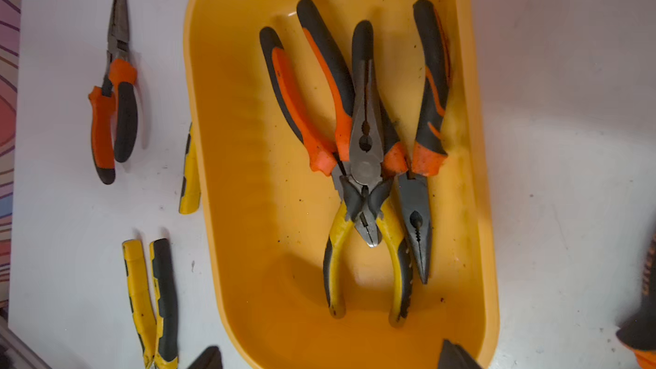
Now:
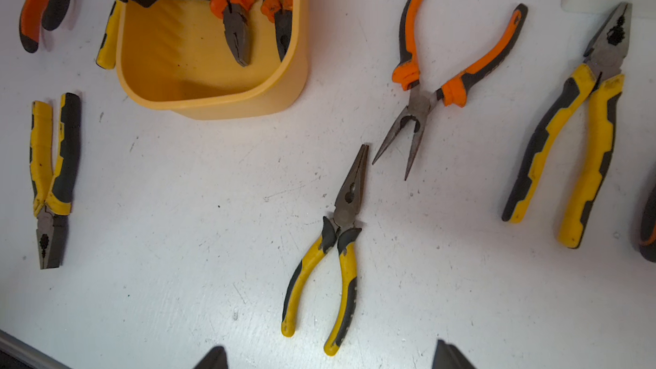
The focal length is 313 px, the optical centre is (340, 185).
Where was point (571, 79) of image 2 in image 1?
out of view
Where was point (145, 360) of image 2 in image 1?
out of view
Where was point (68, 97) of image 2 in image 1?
[157, 246]
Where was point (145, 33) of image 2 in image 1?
[233, 222]
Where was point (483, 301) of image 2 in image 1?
out of view
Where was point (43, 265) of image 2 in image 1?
out of view
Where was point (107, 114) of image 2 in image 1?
[198, 265]
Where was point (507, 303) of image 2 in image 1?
out of view
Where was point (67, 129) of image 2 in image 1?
[162, 285]
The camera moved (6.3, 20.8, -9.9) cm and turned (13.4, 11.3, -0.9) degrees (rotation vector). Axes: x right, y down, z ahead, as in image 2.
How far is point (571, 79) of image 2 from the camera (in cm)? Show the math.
In image 1: out of view, so can't triangulate
Estimated depth ≈ 24.2 cm
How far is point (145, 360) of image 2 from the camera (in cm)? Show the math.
In image 1: out of view, so can't triangulate
Estimated depth ≈ 29.3 cm
